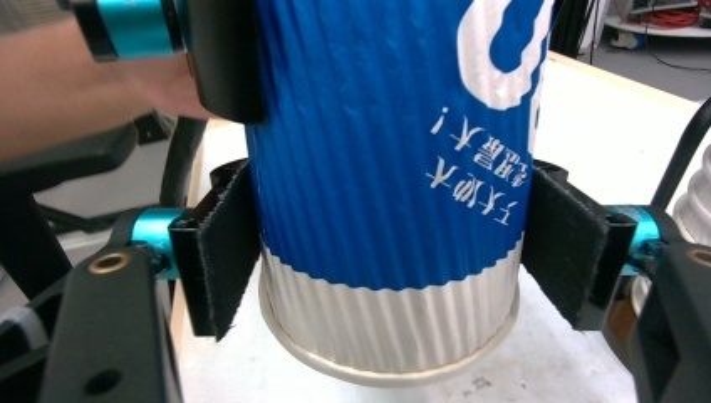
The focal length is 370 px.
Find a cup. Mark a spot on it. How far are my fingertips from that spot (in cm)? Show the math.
Where the fingertips would meet: at (384, 222), depth ≈ 11.2 cm
Cup: at (378, 168), depth ≈ 6.9 cm
Ahead = object depth − fingertip depth = 6.9 − 11.2 = -4.3 cm
Right of the fingertips ≈ -0.5 cm
Down from the fingertips ≈ -1.3 cm
Straight-line distance = √(ahead² + right² + down²) = √((-4.3)² + (-0.5)² + (-1.3)²) = 4.5 cm
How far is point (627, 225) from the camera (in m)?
0.074
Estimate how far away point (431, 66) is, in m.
0.062
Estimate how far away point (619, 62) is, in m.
2.108
